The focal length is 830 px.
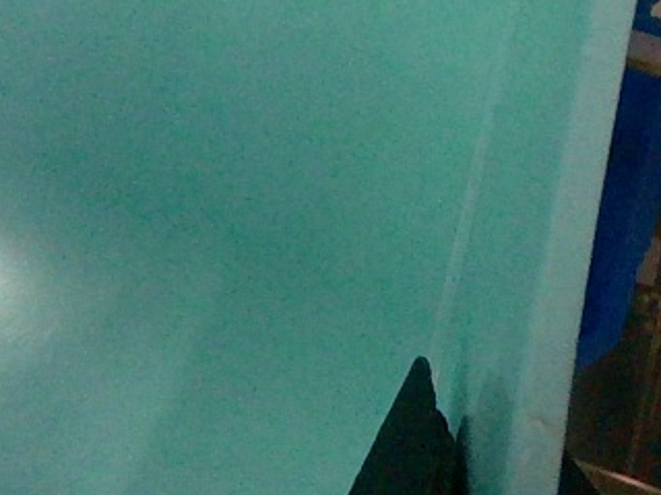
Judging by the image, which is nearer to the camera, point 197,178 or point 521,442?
point 521,442

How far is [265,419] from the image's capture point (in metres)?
0.166

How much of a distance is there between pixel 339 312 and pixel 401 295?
0.013 m

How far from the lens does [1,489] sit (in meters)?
0.165

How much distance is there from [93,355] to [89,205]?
1.25 inches

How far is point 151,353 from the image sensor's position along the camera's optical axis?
0.560 ft

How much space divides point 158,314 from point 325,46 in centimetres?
6.8

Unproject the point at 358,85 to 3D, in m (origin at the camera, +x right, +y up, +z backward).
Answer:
(0.006, 0.035, -0.178)

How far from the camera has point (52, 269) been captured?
176 millimetres

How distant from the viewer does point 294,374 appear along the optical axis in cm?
16.7

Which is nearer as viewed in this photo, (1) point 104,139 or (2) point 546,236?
(2) point 546,236

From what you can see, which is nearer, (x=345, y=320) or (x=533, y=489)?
(x=533, y=489)

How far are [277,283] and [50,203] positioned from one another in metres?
0.052

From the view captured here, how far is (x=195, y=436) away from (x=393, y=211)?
5.9 centimetres

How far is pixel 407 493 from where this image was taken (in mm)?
76

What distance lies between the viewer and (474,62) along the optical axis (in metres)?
0.173

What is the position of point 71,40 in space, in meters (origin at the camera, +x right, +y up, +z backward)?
(-0.058, 0.047, -0.186)

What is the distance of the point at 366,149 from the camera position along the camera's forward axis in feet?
0.573

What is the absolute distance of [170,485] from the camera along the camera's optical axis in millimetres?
163

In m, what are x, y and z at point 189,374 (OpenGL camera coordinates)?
(-0.028, -0.025, -0.169)
